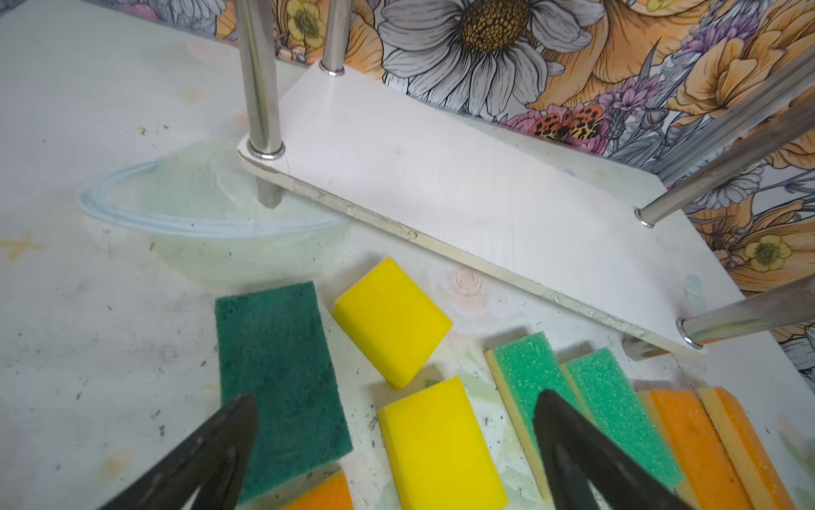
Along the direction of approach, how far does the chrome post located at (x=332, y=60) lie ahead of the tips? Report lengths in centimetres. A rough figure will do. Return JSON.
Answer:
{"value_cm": 33}
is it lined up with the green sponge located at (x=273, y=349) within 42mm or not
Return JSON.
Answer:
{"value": false}
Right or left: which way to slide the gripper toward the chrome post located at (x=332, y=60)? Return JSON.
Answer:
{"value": "left"}
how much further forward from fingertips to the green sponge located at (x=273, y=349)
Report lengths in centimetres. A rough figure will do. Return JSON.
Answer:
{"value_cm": 8}
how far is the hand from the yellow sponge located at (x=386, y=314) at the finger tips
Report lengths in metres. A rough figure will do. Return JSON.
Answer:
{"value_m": 0.15}
